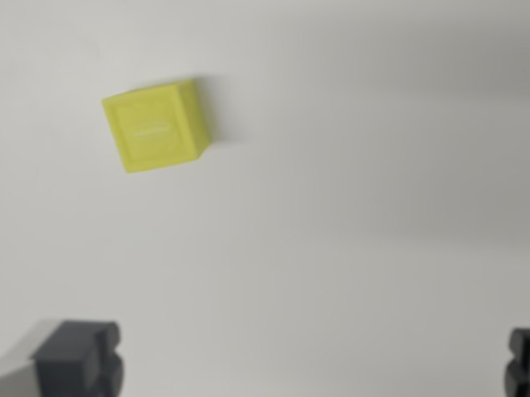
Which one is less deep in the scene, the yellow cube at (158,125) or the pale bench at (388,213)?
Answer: The yellow cube
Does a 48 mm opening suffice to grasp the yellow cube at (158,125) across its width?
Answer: No
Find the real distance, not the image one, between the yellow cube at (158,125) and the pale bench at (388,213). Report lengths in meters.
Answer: Around 0.204 m
